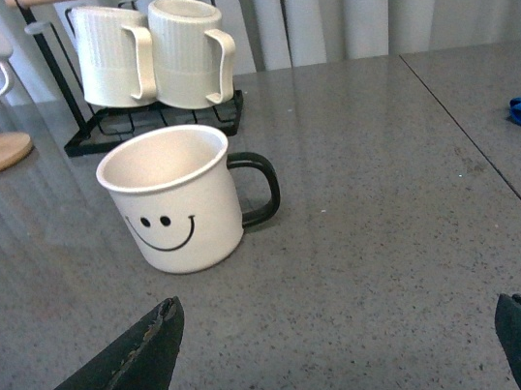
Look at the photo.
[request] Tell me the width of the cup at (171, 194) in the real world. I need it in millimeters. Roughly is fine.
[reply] 105
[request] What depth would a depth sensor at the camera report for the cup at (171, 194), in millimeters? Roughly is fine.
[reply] 250
